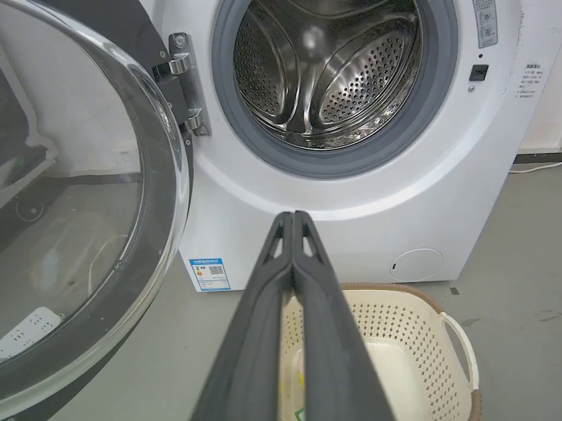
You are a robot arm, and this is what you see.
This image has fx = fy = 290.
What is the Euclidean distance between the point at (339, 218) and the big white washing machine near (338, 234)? approx. 3.8 centimeters
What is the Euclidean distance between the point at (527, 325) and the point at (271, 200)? approx. 60.5 centimeters
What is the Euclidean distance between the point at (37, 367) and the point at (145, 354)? approx. 41.8 centimeters
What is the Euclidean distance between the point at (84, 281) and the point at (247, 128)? approx. 28.8 centimeters
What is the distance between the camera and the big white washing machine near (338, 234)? approx. 54.8 centimeters
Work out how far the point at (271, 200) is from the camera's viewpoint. approx. 52.3 centimeters
